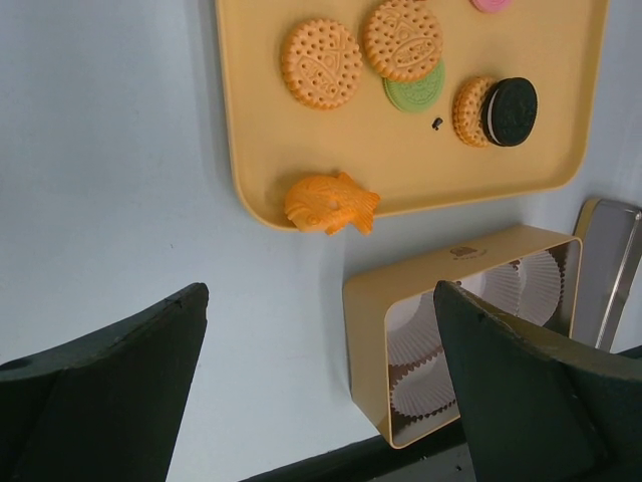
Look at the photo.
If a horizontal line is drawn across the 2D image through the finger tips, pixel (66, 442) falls below it.
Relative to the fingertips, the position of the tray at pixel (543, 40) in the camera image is higher.
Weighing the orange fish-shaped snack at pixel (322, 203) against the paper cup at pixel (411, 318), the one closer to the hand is the orange fish-shaped snack.
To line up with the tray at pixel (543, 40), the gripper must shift right.
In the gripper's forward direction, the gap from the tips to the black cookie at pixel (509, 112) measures 15.8 centimetres.
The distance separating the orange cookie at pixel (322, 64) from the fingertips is 13.2 centimetres.
